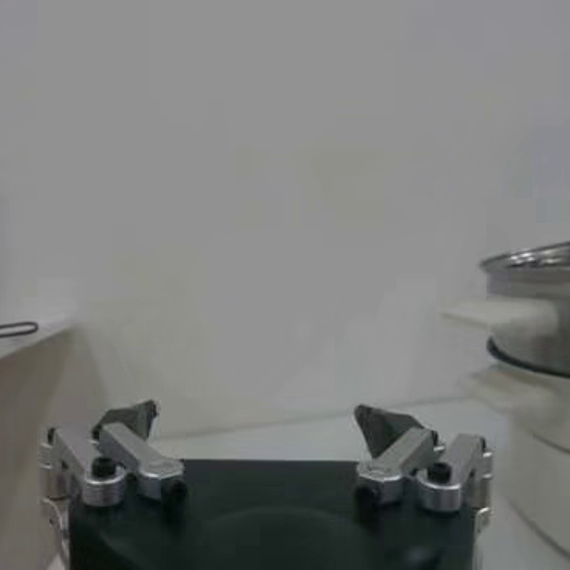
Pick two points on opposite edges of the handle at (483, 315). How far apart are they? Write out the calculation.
True size ≈ 8.8 cm
Edges: (443, 313), (558, 319)
Apparent size = √((558 − 443)² + (319 − 313)²) = 115 px
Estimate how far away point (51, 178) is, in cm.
76.8
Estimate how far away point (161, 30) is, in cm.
73.2
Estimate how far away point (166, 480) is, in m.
0.15
